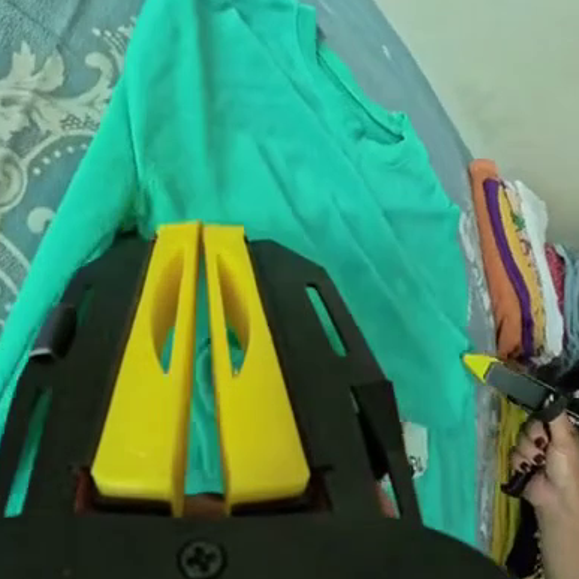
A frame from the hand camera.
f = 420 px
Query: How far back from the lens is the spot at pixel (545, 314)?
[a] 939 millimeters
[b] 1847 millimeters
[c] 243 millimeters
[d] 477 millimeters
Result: [a]
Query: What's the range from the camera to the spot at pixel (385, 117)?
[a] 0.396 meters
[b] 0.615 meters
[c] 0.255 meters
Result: [b]
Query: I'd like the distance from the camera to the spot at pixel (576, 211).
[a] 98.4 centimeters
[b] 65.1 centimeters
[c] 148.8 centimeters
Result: [c]
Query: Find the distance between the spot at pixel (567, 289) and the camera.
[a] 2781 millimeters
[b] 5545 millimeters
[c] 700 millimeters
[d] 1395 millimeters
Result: [d]
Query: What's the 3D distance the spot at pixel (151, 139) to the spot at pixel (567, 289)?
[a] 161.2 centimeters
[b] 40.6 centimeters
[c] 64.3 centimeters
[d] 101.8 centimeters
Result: [a]
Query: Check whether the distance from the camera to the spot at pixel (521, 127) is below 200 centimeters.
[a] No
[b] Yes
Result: [b]
